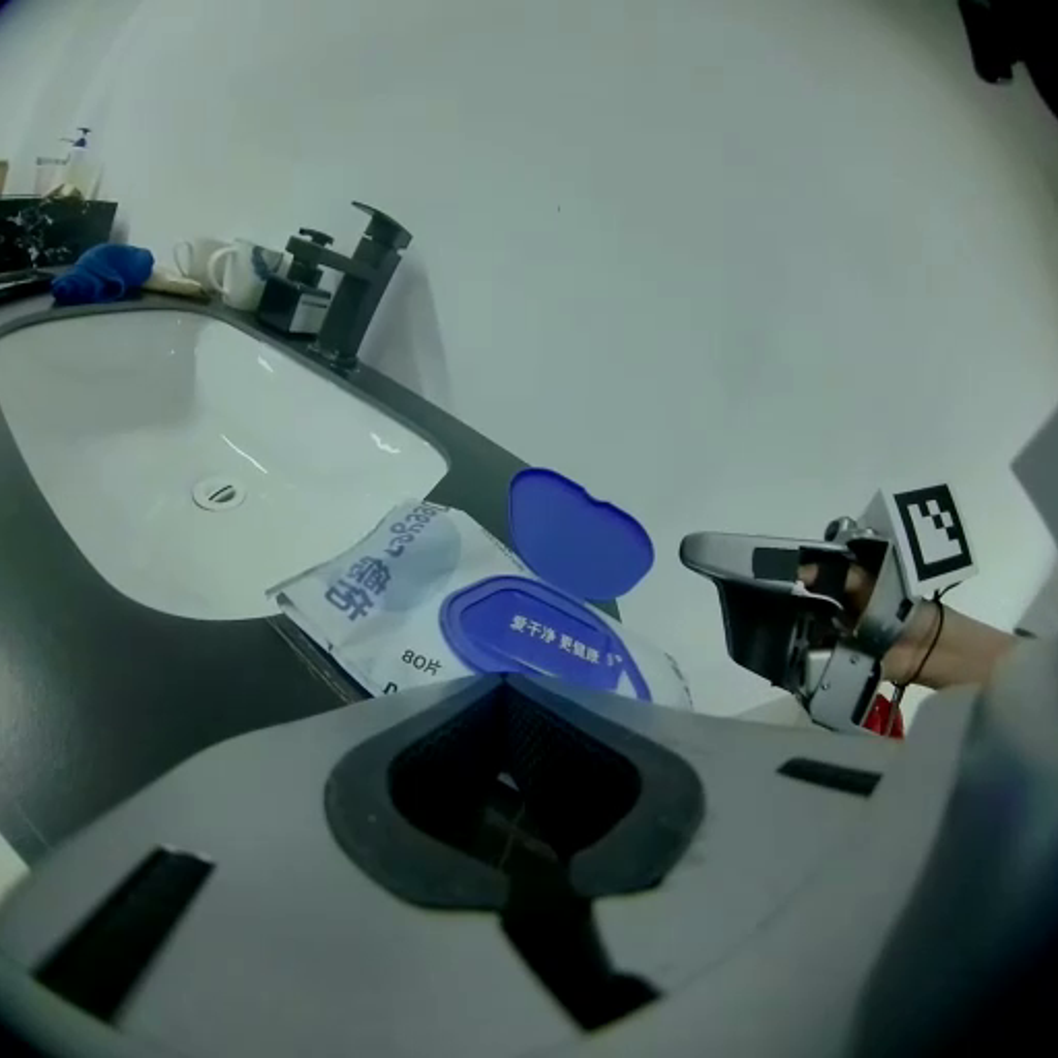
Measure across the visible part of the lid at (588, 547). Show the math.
Real size: about 10.4 cm
Endpoints: (509, 502), (641, 578)
Size in pixels = sqrt((641 - 509)^2 + (578 - 502)^2) = 152 px
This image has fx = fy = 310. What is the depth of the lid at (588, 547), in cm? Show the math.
Depth = focal length * real size / size in pixels = 310 * 10.4 / 152 = 21.2 cm
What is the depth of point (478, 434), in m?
0.41
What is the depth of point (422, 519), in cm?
16.1
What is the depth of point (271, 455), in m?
0.32
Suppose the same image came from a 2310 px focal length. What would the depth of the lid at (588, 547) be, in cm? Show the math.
Depth = focal length * real size / size in pixels = 2310 * 10.4 / 152 = 158.1 cm
